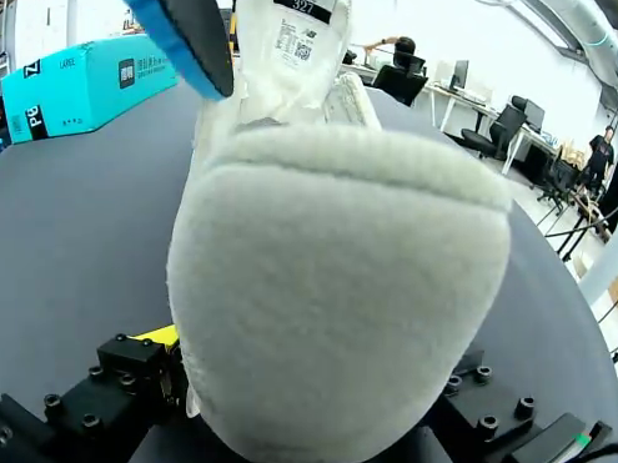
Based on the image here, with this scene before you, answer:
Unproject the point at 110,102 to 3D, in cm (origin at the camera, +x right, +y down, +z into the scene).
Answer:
(-34.0, -22.2, 31.9)

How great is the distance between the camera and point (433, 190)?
44 millimetres

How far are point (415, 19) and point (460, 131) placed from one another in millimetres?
1629

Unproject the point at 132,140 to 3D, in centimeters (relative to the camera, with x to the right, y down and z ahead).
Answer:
(-23.6, -12.3, 28.3)

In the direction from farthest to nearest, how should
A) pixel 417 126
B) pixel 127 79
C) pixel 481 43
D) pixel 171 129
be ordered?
pixel 481 43 > pixel 417 126 > pixel 127 79 > pixel 171 129

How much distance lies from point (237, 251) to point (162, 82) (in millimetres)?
677

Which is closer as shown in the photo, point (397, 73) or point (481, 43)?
point (397, 73)

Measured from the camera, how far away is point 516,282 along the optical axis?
0.615 ft

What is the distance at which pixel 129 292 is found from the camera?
0.129 m

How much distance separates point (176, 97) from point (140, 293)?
1.632ft

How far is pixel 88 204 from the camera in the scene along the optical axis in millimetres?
177

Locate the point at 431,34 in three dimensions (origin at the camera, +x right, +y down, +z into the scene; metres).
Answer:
(1.546, -2.373, 2.287)

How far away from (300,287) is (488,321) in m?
0.181

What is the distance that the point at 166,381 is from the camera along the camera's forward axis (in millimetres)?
63

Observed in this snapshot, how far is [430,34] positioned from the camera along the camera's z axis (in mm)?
2290

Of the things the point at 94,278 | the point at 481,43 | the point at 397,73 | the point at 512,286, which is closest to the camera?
the point at 94,278

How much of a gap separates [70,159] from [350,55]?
267.1cm

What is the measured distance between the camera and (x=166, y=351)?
6.7cm

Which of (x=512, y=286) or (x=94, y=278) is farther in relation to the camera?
(x=512, y=286)

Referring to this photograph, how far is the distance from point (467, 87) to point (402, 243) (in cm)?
394.7

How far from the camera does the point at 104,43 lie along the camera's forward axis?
23.9 cm

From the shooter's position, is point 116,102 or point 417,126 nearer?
point 116,102

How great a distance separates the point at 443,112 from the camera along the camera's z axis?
272.4 cm
